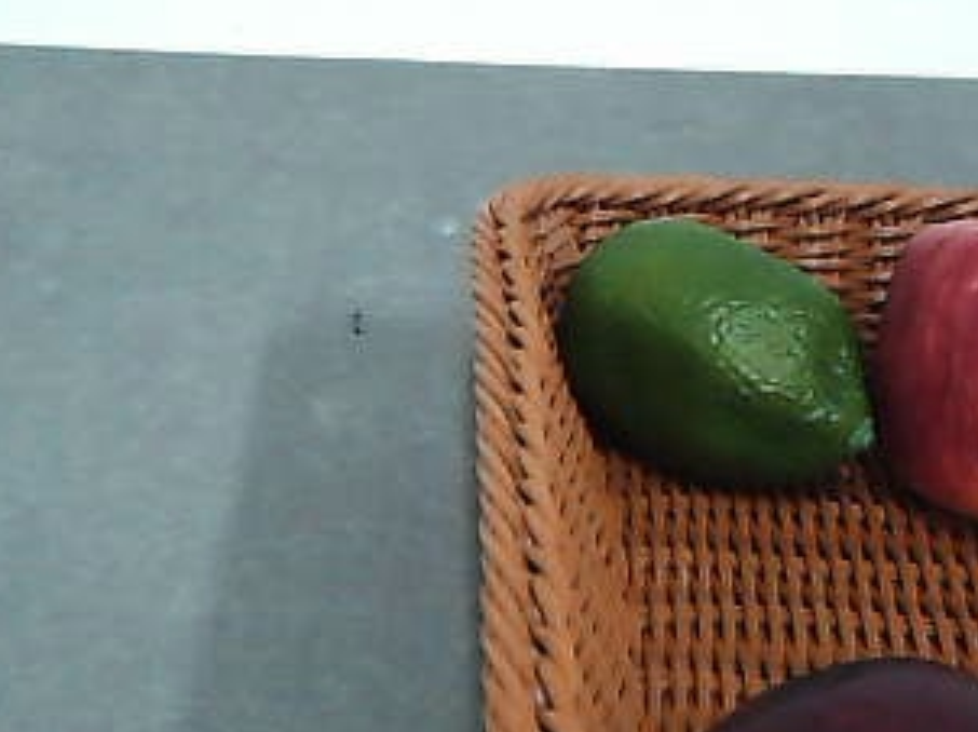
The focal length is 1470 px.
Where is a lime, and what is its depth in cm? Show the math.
Pixel: (714, 354)
Edges: (569, 297), (871, 429)
Apparent size = sqrt((871 - 569)^2 + (429 - 297)^2) = 330 px
Physical size ≈ 8.0 cm
Depth = focal length * physical size / apparent size = 1470 * 8.0 / 330 = 35.6 cm
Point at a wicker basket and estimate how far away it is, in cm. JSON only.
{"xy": [642, 597], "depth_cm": 33.4}
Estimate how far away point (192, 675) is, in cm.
32.4
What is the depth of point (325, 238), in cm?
53.3
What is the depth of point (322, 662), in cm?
33.0
